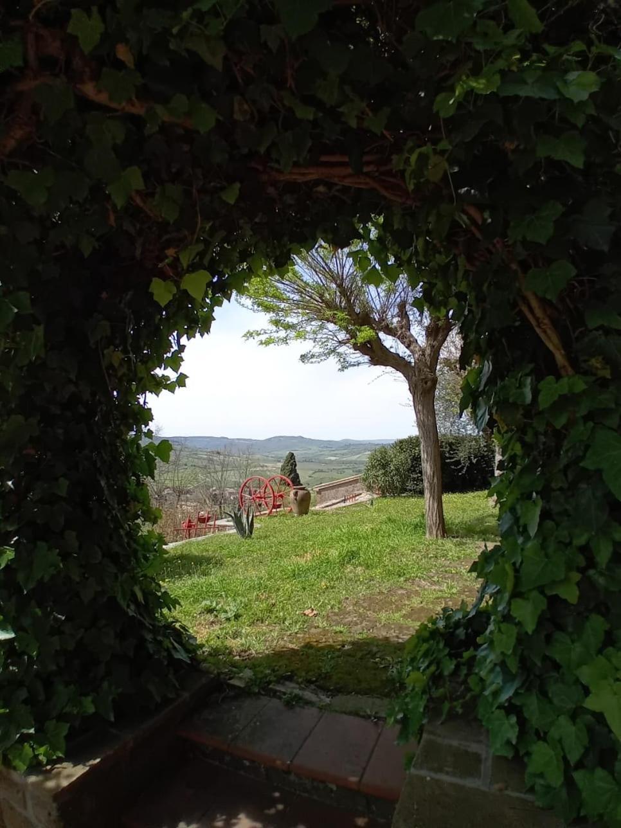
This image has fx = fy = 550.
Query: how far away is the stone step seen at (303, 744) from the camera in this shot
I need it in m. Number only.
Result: 2.25
